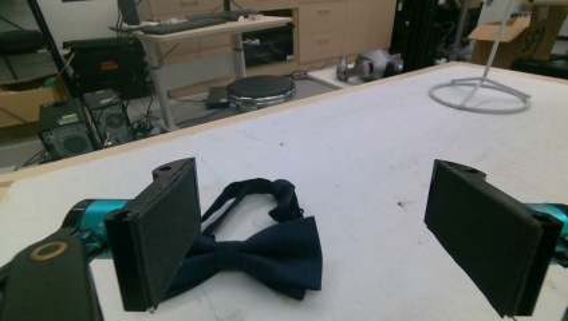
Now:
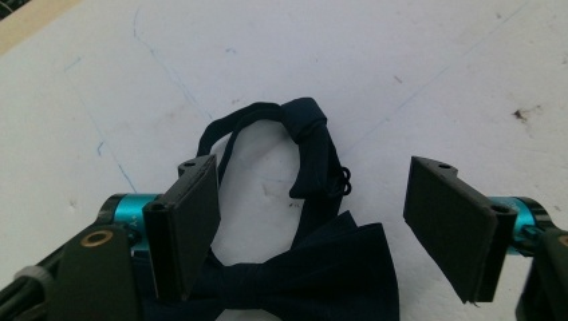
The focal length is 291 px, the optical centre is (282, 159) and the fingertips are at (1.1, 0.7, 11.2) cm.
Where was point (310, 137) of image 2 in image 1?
[284, 193]
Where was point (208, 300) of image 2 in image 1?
[208, 254]
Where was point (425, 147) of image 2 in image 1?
[349, 212]
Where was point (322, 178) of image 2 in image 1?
[286, 205]
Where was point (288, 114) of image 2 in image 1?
[274, 184]
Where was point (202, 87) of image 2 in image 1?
[228, 178]
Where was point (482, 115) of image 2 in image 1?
[381, 202]
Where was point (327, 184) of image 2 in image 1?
[289, 209]
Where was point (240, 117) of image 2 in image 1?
[246, 184]
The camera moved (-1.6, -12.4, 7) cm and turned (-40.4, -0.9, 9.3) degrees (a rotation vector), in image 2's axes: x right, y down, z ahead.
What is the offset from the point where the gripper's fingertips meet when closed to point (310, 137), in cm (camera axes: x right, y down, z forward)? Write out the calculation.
Same point in image 1: (284, 193)
Lens distortion: small
Without the rotation = (284, 193) rotated by (40.4, 0.9, -9.3) degrees = (277, -36)
Disparity in y = -36 - 137 = -173 px
Pixels from centre = -36 - 159 = -195 px
Depth = (focal length * move down - pixels from centre * move ahead) / disparity = (291 * (-12.4) - (-195) * 7) / (-173) = (-3608.4 - (-1365)) / (-173) = -2243.4 / (-173) = 13.0 cm
Right of the camera = (x - centre x) * depth / focal length = (310 - 282) * 13.0 / 291 = 1.3 cm
Down from the camera = (y - centre y) * depth / focal length = (137 - 159) * 13.0 / 291 = -1.0 cm
Offset = (right, down, depth) - fingertips = (1.3, -1.0, 13.0) - (1.1, 0.7, 11.2) = (0.2, -1.7, 1.8) cm
Is that point where the fingertips would close? no
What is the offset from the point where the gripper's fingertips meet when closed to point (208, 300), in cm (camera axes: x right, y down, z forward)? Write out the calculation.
Same point in image 1: (208, 254)
Lens distortion: small
Without the rotation = (208, 254) rotated by (40.4, 0.9, -9.3) degrees = (211, 52)
Disparity in y = 52 - 300 = -248 px
Pixels from centre = 52 - 159 = -107 px
Depth = (focal length * move down - pixels from centre * move ahead) / disparity = (291 * (-12.4) - (-107) * 7) / (-248) = (-3608.4 - (-749)) / (-248) = -2859.4 / (-248) = 11.5 cm
Right of the camera = (x - centre x) * depth / focal length = (208 - 282) * 11.5 / 291 = -2.9 cm
Down from the camera = (y - centre y) * depth / focal length = (300 - 159) * 11.5 / 291 = 5.6 cm
Offset = (right, down, depth) - fingertips = (-2.9, 5.6, 11.5) - (1.1, 0.7, 11.2) = (-4.0, 4.9, 0.3) cm
Is that point where the fingertips would close? no
